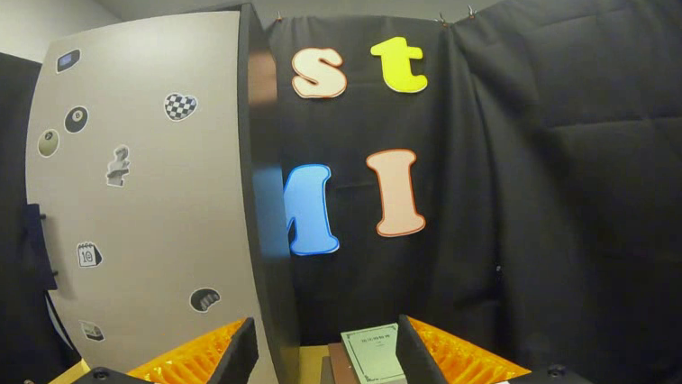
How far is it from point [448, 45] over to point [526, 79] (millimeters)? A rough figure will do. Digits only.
425
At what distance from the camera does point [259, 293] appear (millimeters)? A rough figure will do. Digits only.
364
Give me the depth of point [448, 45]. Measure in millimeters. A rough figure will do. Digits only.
974
